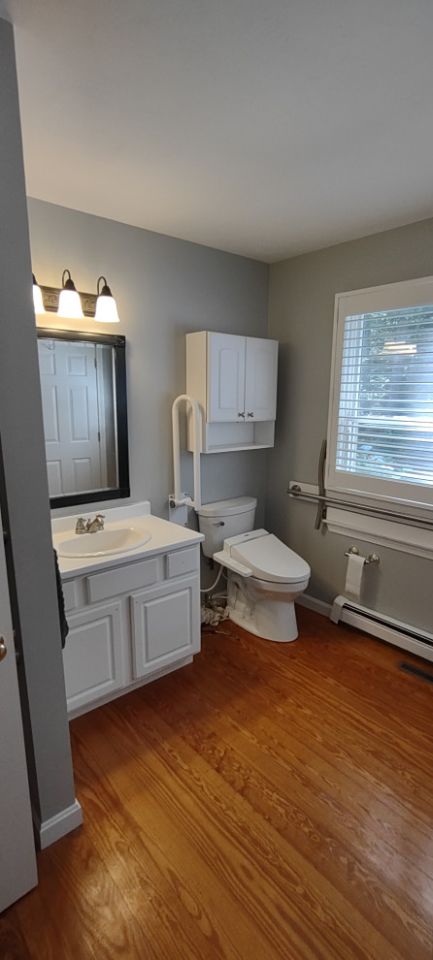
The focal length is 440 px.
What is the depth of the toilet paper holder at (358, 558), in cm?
259.2
